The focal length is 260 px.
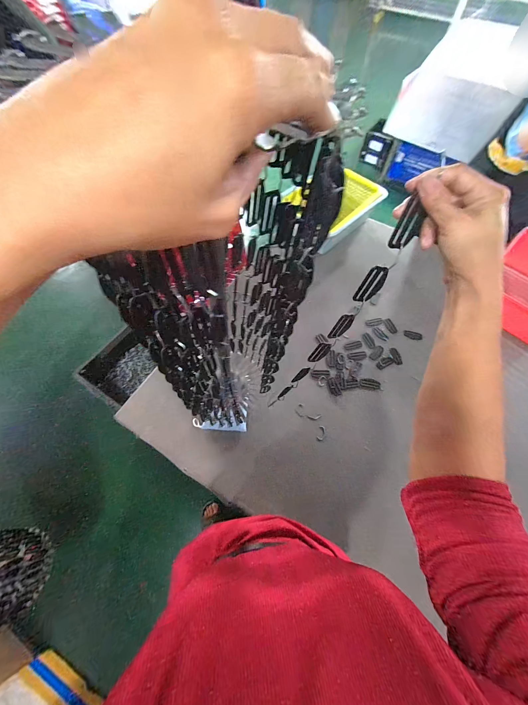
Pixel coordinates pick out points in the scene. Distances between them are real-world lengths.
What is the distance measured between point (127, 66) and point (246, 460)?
732 mm

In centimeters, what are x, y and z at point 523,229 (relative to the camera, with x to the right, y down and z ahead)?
(93.8, -44.4, 93.2)

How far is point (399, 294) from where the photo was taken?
3.096 feet

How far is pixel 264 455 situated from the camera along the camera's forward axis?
2.327 ft

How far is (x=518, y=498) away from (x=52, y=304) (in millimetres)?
1563

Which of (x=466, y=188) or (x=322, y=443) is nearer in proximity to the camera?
(x=466, y=188)

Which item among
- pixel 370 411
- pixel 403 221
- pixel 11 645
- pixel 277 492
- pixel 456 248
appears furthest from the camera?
pixel 11 645

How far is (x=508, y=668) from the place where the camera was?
0.530ft

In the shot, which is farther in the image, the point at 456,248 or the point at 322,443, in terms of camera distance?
the point at 322,443

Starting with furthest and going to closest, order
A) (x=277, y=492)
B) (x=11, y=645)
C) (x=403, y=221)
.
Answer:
(x=11, y=645) > (x=277, y=492) > (x=403, y=221)

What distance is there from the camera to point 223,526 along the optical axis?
0.41 meters

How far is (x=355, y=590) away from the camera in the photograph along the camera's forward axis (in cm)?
20.3

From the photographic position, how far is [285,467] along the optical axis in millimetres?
700

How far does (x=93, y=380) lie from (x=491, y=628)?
1014mm

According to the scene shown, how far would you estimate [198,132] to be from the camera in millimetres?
80

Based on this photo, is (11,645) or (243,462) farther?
(11,645)

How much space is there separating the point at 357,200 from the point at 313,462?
1036 mm

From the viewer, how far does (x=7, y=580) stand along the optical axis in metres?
0.69

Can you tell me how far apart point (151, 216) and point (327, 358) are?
31.08 inches

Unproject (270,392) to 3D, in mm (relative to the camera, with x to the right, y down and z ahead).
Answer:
(18, 116, 749)

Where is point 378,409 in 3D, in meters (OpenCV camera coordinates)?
(0.343, 0.172, 0.775)

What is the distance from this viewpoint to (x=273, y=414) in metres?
0.74

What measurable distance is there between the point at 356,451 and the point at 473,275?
59.0 cm
